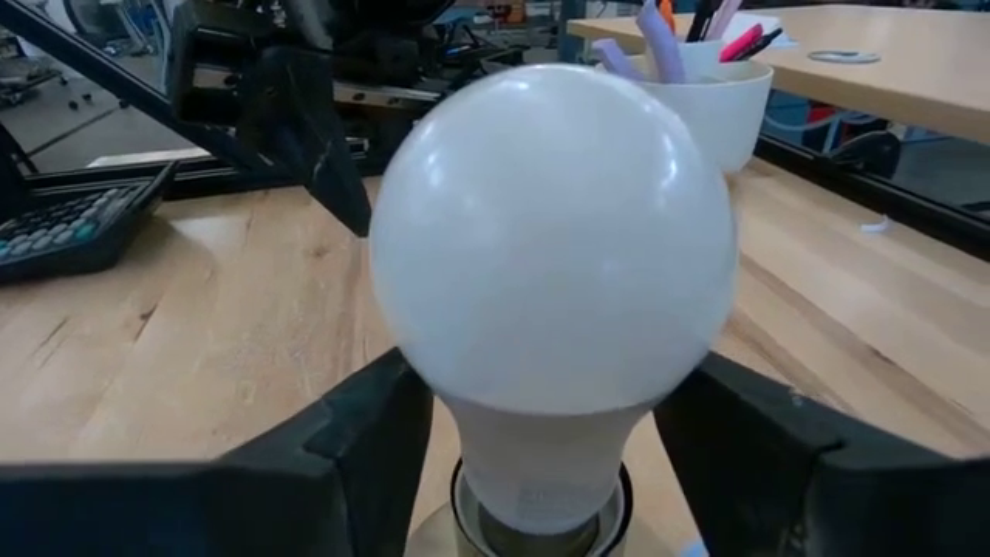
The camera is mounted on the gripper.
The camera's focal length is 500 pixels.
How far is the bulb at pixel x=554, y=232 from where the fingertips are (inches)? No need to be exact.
That's about 2 in.
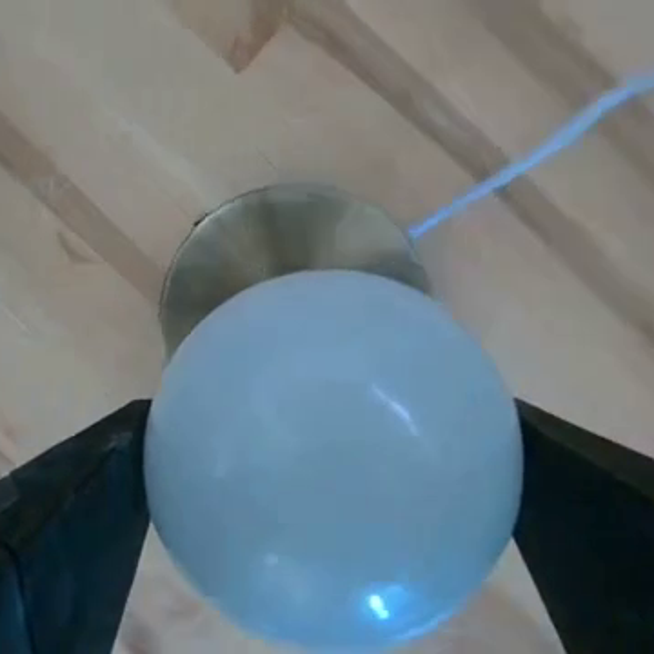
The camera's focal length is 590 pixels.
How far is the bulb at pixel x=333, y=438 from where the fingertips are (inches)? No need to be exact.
That's about 1 in.
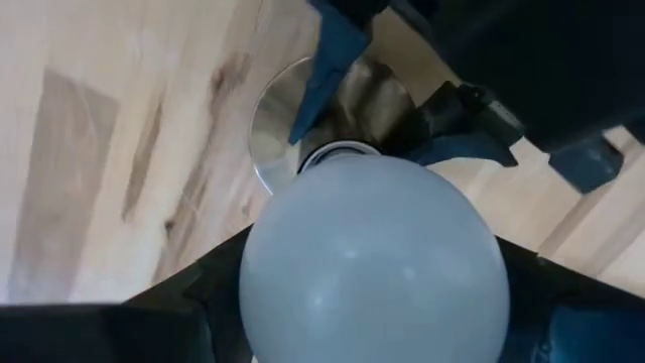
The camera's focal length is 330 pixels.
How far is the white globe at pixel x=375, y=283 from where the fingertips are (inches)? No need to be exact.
That's about 2 in.
